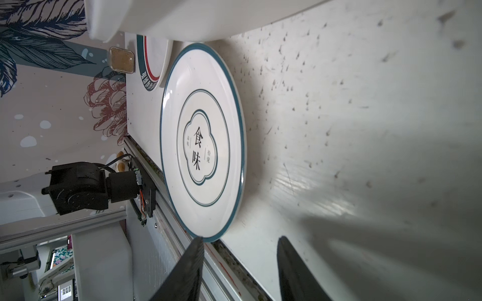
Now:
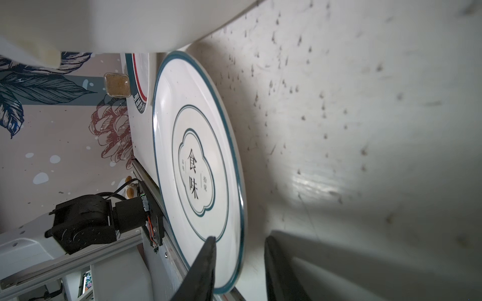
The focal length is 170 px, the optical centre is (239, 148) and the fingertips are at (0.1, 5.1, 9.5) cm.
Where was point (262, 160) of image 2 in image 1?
[260, 138]
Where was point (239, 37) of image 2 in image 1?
[253, 43]
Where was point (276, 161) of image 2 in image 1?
[271, 139]
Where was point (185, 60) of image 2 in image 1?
[207, 51]
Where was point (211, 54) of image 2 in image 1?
[228, 51]
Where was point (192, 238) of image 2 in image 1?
[188, 203]
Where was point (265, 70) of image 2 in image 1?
[271, 71]
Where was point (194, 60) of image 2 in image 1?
[216, 54]
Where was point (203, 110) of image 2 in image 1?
[216, 95]
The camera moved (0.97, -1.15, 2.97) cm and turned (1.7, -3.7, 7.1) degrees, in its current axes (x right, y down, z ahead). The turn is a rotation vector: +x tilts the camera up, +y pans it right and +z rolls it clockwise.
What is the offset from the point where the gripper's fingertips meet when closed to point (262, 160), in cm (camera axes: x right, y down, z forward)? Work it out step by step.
Match in image 1: (260, 138)
Lens distortion: small
With the camera's turn undone = (260, 138) rotated by (-1.7, 3.7, -7.1) degrees = (270, 140)
Disparity in y = 140 − 160 = -20 px
Pixels from centre = 140 − 148 = -8 px
Depth = (focal length × move down − pixels from centre × move ahead) ÷ disparity = (170 × (-1.15) − (-8) × 2.97) ÷ (-20) = (-195.5 − (-23.76)) ÷ (-20) = -171.74 ÷ (-20) = 8.6 cm
Right of the camera = (x − centre x) × depth ÷ focal length = (262 − 239) × 8.6 ÷ 170 = 1.2 cm
Down from the camera = (y − centre y) × depth ÷ focal length = (160 − 148) × 8.6 ÷ 170 = 0.6 cm
From the fingertips = (right, down, depth) − fingertips = (1.2, 0.6, 8.6) − (0.1, 5.1, 9.5) = (1.1, -4.5, -0.9) cm
Is that point where the fingertips would close? no
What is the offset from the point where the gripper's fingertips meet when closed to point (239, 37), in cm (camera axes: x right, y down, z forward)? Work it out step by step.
Match in image 1: (253, 43)
Lens distortion: small, but non-square pixels can throw off triangulation
Depth by eye ≈ 8.8 cm
Right of the camera ≈ 0.0 cm
Down from the camera ≈ -5.4 cm
From the fingertips = (right, down, depth) − fingertips = (0.0, -5.4, 8.8) − (0.1, 5.1, 9.5) = (-0.1, -10.5, -0.7) cm
Is that point where the fingertips would close? no
